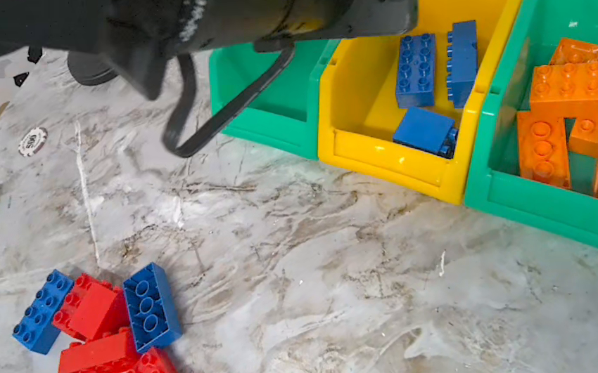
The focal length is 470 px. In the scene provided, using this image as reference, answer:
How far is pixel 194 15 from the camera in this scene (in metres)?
0.143

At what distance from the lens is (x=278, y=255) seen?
401 millimetres

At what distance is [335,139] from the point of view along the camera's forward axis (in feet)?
1.238

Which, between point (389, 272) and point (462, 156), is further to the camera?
point (389, 272)

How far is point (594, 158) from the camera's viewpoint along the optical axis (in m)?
0.341

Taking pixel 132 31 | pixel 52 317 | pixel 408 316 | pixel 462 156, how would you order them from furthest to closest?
pixel 52 317
pixel 408 316
pixel 462 156
pixel 132 31

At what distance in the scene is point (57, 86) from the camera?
0.634m

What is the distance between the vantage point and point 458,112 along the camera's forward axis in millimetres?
399

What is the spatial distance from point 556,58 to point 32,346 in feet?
1.646

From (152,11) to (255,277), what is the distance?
11.27 inches

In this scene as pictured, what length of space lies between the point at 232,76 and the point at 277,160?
0.085m

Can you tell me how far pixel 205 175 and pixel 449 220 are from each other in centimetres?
23.7

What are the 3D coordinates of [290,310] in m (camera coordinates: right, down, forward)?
(-0.007, 0.090, 0.376)

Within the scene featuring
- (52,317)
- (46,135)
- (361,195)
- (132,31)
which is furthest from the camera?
(46,135)

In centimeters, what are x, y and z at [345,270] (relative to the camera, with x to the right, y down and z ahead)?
(3.6, 6.1, 37.5)

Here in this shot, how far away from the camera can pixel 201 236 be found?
1.437ft

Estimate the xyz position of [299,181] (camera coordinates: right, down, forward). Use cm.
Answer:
(0.0, -0.5, 42.9)

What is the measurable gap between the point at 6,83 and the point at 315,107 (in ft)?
1.894

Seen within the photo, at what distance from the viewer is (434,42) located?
0.417 m

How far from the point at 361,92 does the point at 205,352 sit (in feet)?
0.790

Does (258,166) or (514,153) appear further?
(258,166)

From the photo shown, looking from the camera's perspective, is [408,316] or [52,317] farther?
[52,317]

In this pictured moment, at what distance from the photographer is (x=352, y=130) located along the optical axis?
409 mm
